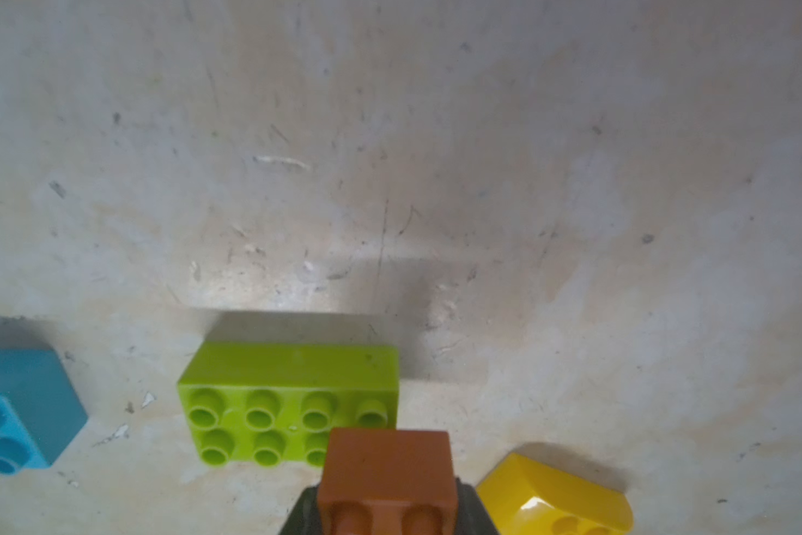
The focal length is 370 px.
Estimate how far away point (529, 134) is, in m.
0.091
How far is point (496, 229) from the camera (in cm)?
10.3
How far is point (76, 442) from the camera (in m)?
0.146
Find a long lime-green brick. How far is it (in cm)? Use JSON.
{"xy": [243, 385], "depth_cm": 10.4}
